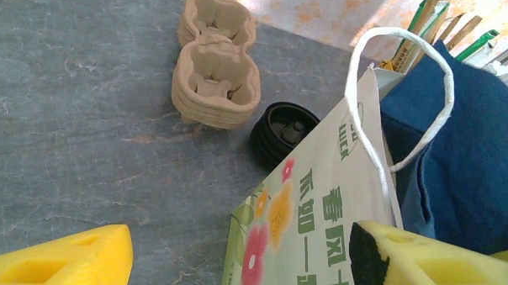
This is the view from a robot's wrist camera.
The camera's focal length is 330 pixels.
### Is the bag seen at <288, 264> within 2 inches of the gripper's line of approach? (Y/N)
N.

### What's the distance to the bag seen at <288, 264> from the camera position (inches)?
8.5 inches.

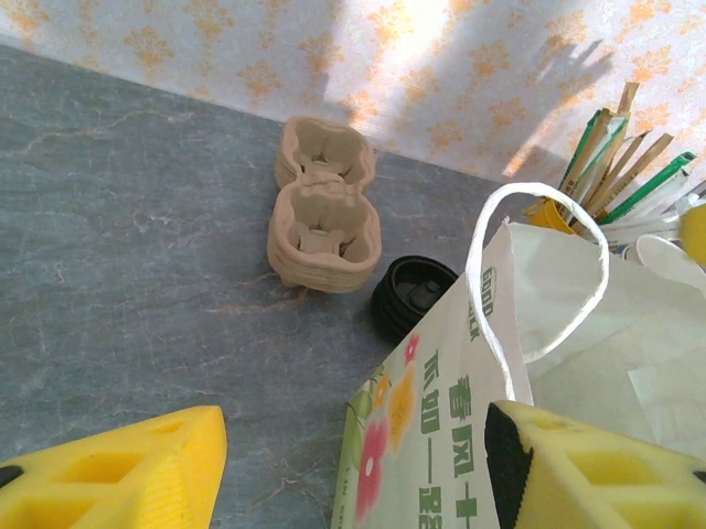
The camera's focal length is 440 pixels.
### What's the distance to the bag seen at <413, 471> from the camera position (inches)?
8.8 inches.

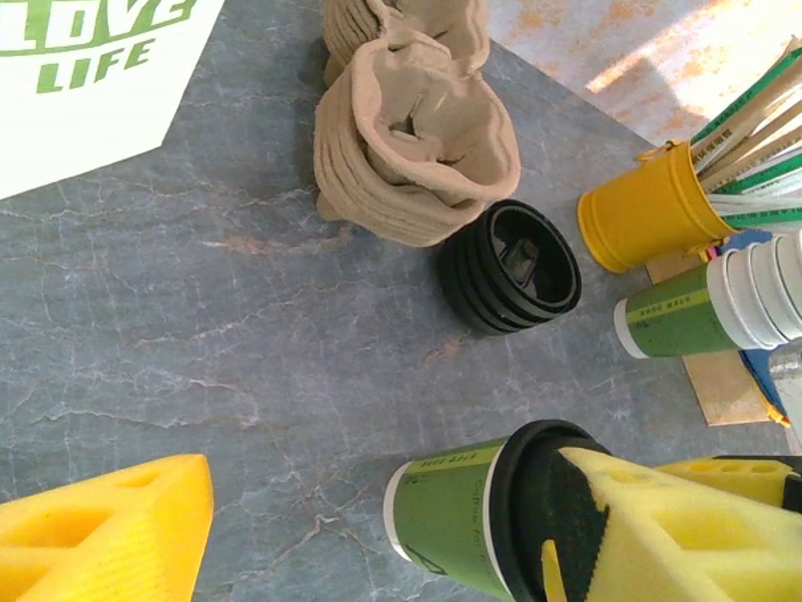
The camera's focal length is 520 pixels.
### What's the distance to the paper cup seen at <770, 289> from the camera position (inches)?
15.4 inches.

